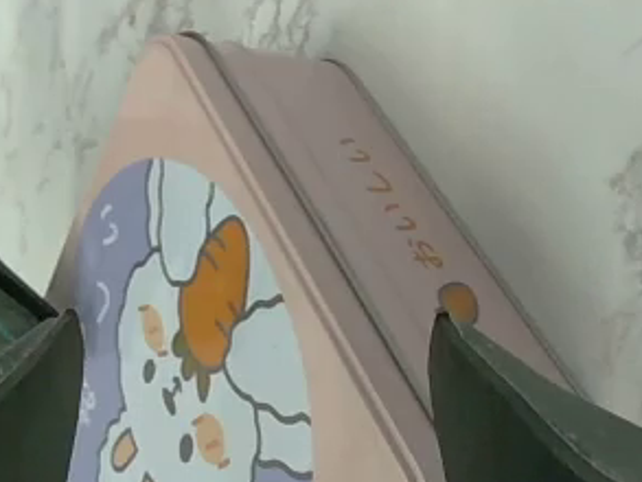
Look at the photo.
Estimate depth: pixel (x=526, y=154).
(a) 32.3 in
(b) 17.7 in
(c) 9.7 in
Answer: c
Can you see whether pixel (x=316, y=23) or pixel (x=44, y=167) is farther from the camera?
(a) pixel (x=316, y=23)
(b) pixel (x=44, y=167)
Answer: b
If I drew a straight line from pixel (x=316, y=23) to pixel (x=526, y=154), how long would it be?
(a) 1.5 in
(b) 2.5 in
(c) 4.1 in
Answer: c
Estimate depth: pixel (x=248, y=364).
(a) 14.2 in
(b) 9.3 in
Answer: b
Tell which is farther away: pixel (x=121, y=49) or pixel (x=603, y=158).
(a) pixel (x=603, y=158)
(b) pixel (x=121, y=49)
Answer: b
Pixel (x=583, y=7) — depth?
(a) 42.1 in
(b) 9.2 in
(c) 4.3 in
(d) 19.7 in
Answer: b
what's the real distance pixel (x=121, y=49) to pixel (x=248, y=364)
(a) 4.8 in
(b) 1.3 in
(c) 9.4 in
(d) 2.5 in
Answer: c
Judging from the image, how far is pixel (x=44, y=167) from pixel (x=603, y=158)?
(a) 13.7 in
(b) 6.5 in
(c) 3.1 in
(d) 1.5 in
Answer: a
